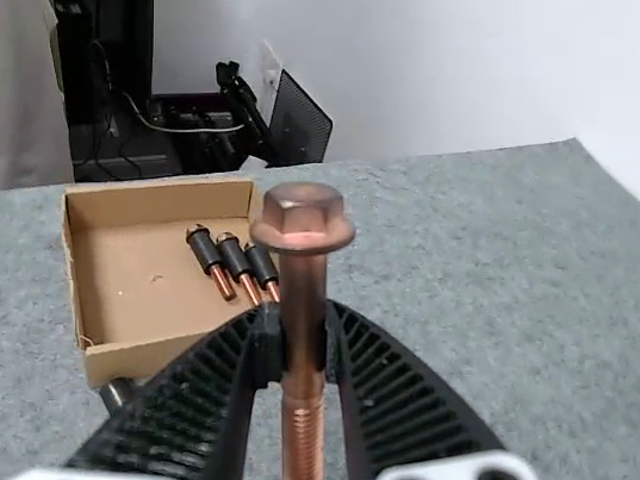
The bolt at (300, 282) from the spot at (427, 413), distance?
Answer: ~0.039 meters
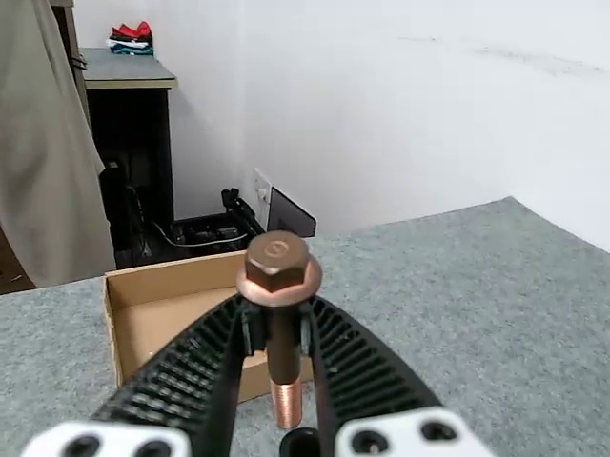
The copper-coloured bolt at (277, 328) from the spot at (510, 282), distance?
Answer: ~0.461 meters
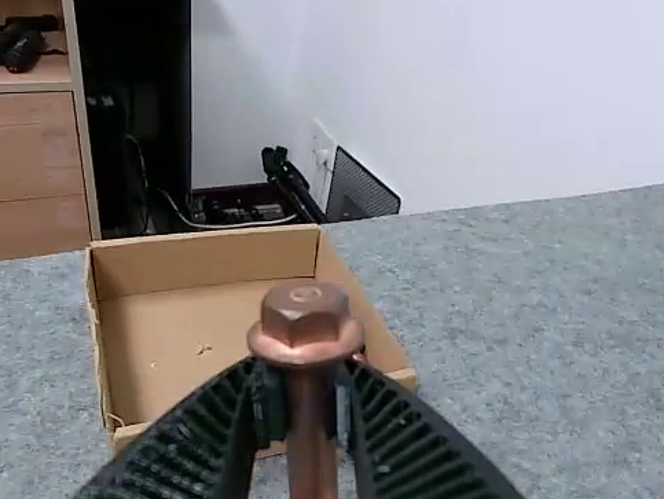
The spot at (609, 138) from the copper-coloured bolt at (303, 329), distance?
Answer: ~0.762 meters
